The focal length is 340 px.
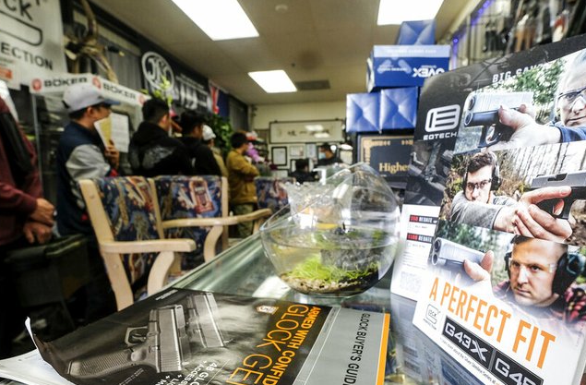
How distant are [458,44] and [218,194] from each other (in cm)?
218

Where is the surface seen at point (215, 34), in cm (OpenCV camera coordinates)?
(-93, -187, 417)

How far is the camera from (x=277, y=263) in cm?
58

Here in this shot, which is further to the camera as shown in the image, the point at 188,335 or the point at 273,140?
the point at 273,140

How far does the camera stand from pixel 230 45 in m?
4.50

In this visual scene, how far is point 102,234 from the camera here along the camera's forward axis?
112 centimetres

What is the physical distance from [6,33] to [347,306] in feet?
10.7

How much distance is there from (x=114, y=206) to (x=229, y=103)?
20.2ft

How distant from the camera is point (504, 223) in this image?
1.05 ft

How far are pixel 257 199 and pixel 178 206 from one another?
1.43 meters

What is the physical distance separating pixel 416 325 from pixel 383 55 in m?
0.84

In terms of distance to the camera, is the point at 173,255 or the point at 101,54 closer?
the point at 173,255

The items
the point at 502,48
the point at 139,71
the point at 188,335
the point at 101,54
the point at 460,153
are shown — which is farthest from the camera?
the point at 139,71

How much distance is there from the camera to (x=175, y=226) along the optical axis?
1.66 meters

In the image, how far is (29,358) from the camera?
0.31 metres

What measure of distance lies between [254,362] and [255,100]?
7706 millimetres

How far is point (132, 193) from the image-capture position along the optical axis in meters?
1.29

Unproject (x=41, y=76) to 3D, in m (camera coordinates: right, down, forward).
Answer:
(-2.03, -0.93, 2.81)

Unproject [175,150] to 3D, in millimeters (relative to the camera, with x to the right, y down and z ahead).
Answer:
(-744, -258, 2170)

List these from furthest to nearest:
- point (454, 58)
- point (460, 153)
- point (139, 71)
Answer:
point (139, 71)
point (454, 58)
point (460, 153)

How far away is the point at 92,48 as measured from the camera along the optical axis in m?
3.07

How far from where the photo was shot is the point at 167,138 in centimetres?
220

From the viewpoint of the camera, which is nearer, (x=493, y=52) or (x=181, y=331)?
(x=181, y=331)
